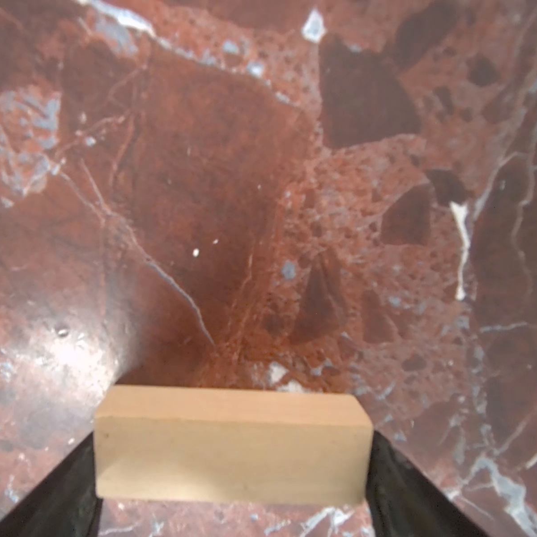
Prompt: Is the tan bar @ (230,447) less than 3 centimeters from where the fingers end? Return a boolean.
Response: true

